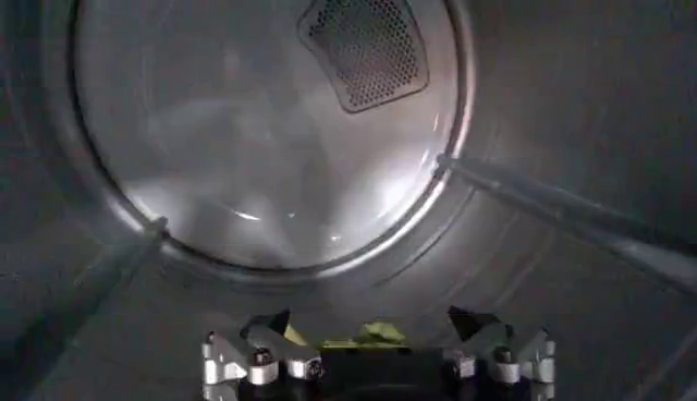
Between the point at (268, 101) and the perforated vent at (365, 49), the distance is 0.176 m.
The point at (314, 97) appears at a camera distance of 0.590 m.
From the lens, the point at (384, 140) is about 0.616 m away.
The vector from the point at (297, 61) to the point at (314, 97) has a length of 0.060 m.
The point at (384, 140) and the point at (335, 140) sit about 0.084 m from each other.
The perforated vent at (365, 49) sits 0.562 m from the camera.
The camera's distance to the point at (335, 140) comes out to 0.612 m.
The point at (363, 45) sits 0.558 m from the camera.
